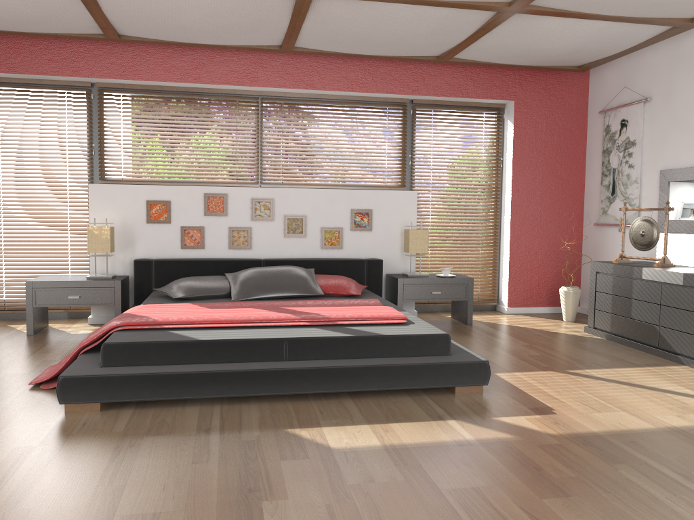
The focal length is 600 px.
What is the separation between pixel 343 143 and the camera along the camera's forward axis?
5.75 meters

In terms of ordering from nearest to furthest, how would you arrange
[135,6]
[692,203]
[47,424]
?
[47,424] → [135,6] → [692,203]

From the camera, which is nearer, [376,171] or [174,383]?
[174,383]

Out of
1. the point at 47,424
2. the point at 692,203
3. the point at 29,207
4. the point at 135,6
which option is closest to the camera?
the point at 47,424

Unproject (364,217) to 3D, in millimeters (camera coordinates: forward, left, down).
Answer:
(5561, -166, -398)

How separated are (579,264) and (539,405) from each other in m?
3.43

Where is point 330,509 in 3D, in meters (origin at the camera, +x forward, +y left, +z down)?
(1.97, 0.05, 0.82)

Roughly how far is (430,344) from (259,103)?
10.6ft

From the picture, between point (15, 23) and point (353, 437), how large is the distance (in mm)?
3935

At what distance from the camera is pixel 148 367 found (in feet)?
9.89

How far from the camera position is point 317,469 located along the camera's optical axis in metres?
2.27

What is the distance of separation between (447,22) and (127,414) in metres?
3.34

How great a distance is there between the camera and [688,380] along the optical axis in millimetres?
3599

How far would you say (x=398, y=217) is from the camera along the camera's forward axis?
5.63 metres

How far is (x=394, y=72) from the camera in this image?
5.62 m

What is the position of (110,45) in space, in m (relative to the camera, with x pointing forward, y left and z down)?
(5.12, 2.02, -1.83)

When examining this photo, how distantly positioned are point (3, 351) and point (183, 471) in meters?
2.58

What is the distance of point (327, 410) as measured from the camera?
2.96m

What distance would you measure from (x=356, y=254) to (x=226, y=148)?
156cm

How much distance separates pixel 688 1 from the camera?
3.77 metres

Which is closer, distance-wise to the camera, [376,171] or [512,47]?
[512,47]

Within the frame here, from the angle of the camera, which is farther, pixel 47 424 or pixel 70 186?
pixel 70 186

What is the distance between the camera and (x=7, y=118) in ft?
17.0
